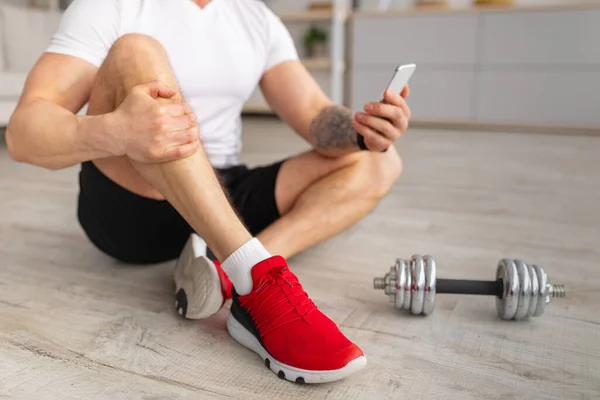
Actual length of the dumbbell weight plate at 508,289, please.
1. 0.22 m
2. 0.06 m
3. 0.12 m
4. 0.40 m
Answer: 3
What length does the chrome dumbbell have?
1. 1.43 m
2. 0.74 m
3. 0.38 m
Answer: 3
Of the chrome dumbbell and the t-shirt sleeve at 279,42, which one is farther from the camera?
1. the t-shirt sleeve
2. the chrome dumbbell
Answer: 1
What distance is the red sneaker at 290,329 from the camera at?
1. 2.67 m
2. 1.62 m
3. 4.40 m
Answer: 2
